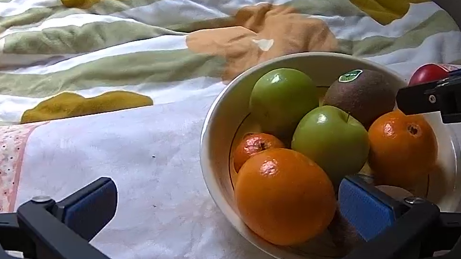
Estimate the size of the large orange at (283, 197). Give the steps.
Actual size ≈ 5.4 cm
Edges: (251, 230), (317, 164)
Size in pixels = √((317 − 251)² + (230 − 164)²) = 93 px
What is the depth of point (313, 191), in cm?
19.3
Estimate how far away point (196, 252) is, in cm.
22.9
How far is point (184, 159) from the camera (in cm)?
28.6
